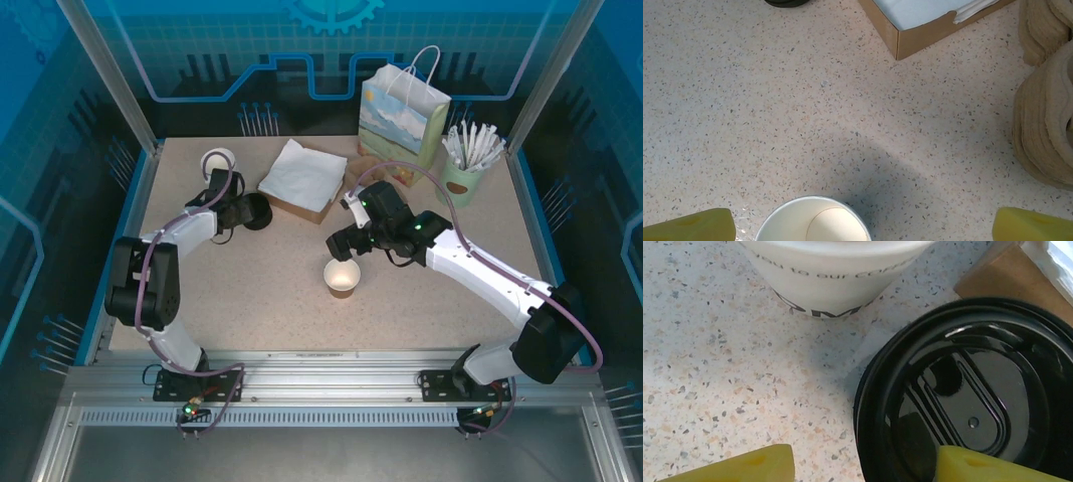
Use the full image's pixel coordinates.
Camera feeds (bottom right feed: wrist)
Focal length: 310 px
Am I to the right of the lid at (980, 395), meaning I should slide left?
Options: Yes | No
No
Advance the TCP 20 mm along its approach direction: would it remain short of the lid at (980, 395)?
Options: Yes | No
Yes
